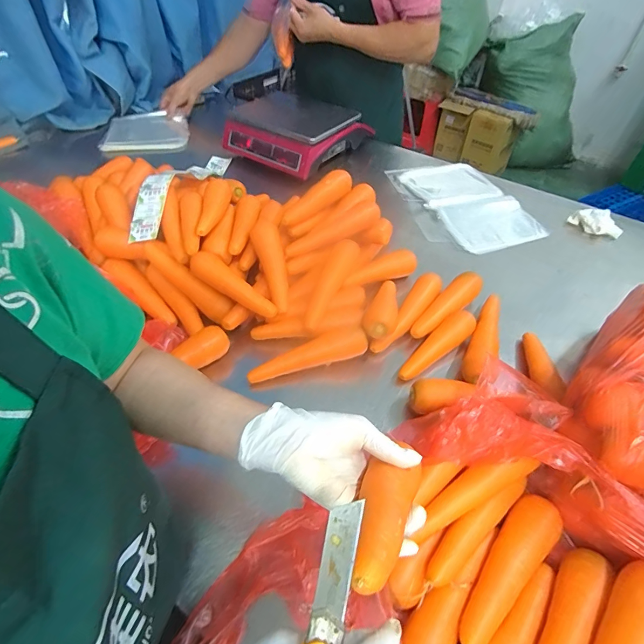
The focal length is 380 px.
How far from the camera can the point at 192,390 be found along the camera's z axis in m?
0.350

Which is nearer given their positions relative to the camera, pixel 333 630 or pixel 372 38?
pixel 333 630

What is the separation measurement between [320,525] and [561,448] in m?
0.266

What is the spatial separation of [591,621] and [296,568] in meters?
0.274

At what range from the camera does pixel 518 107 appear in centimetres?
238.1

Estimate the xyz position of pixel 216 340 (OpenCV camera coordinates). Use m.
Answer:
(-0.157, 0.028, 0.568)

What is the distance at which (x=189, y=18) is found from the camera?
1211 millimetres

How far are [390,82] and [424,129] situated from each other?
1681mm

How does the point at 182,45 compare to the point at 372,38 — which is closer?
the point at 372,38

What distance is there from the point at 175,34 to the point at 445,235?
110.1 centimetres

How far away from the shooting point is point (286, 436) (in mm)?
306

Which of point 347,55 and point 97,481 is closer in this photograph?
point 97,481

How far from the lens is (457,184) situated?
963 millimetres

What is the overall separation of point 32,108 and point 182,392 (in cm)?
112.3

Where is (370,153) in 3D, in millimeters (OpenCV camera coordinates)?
(139, -480, 1097)

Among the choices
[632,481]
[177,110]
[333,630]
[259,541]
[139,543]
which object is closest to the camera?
[333,630]

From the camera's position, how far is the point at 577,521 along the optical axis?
16.21 inches

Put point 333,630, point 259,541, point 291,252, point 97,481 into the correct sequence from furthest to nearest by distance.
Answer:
point 291,252, point 259,541, point 97,481, point 333,630

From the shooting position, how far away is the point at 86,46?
1024mm

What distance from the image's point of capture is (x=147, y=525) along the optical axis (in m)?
0.285

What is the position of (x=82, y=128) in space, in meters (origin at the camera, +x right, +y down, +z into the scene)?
(-0.692, -0.561, 1.110)

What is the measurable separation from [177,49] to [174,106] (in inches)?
10.67

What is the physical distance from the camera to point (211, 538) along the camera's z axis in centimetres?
43.6
